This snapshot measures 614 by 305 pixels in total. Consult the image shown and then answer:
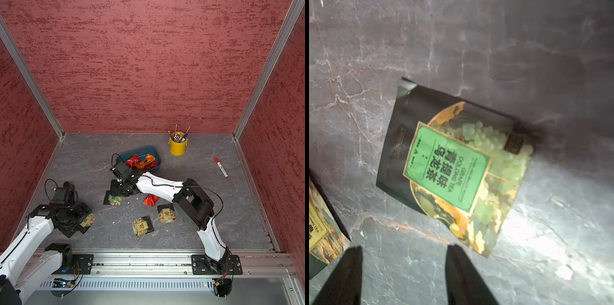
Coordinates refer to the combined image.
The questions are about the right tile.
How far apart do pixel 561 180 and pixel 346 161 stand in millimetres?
153

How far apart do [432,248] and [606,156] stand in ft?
0.383

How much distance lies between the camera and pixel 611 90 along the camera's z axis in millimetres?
128

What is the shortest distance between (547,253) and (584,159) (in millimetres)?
53

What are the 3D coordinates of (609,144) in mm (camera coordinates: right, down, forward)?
(65, -5, 134)

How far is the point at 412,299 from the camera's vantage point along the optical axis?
0.655 ft

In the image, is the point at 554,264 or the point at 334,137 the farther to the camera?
the point at 334,137

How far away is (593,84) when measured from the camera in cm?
13.0

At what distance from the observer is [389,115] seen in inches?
6.65

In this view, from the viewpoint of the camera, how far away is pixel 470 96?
0.149 m

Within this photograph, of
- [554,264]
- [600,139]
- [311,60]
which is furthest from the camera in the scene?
[311,60]

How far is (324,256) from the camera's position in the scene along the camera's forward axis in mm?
227

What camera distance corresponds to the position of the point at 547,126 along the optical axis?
14.0 centimetres

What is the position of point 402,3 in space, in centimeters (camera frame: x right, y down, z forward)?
(-3.7, -9.0, 14.6)

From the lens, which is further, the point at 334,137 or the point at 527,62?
the point at 334,137

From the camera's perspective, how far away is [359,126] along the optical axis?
18.0 centimetres

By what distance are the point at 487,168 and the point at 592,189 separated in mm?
49
